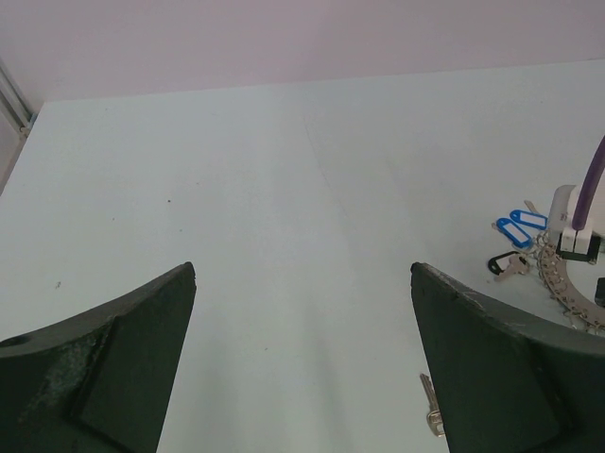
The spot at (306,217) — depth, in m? 0.466 m
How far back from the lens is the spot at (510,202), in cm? 48.9 cm
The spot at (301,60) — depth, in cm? 62.6 cm
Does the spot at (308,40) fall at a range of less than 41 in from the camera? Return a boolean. true
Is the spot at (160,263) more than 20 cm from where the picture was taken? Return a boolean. true
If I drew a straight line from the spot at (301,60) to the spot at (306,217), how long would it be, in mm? 316 mm
